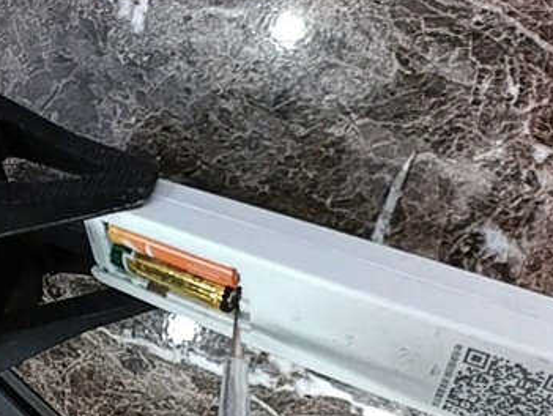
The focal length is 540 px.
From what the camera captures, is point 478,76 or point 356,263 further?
point 478,76

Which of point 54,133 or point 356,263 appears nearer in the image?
point 356,263

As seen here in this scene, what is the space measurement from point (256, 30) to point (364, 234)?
82 millimetres

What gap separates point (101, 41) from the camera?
0.218m

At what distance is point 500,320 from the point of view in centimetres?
11.0

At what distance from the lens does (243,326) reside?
0.145m

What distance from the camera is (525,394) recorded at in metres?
0.109

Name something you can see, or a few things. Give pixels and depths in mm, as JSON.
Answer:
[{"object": "thin stick", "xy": [232, 410], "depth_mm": 112}]

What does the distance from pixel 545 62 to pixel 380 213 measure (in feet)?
0.238

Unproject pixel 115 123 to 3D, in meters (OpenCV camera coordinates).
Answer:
(-0.067, -0.036, 0.217)

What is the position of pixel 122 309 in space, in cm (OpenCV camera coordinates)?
(-4.8, 3.2, 16.3)

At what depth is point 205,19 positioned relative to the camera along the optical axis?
19.6 centimetres

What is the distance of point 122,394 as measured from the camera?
0.224 meters

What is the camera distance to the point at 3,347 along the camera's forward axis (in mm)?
159

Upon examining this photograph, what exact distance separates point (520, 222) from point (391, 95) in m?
0.057

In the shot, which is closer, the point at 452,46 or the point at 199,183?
the point at 452,46

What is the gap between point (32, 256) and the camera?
181 mm

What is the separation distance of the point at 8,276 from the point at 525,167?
176mm
